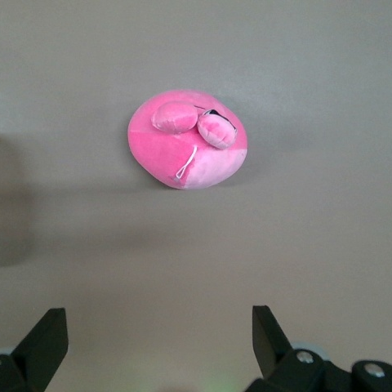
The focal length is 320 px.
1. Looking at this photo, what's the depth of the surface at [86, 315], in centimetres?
Around 62.6 centimetres.
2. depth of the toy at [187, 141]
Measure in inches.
Close to 16.6 inches.
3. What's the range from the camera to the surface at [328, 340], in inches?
Approximately 25.8 inches.
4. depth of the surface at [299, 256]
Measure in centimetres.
It's roughly 61.9 centimetres from the lens.
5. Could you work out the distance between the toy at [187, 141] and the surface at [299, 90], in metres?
Approximately 0.263 metres.
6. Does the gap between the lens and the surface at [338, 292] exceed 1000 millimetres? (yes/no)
No
